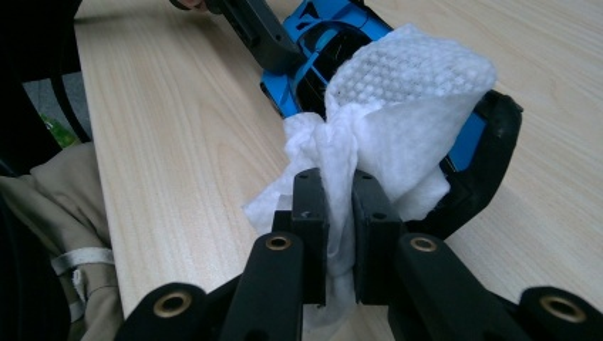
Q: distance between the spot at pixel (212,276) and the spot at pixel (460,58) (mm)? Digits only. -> 123
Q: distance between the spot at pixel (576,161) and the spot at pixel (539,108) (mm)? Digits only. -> 36
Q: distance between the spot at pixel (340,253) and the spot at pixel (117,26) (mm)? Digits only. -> 301
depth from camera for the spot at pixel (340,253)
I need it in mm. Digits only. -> 83
